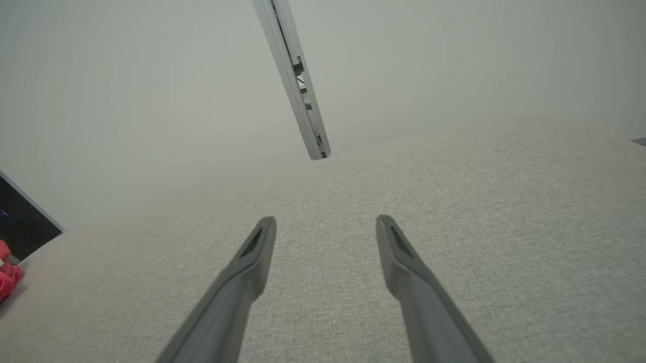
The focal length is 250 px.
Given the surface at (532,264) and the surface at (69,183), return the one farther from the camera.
The surface at (69,183).
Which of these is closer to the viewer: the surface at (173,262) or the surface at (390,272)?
The surface at (390,272).
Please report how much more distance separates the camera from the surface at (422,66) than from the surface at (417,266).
49.5 centimeters.
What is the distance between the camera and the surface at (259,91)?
60.5 centimeters.
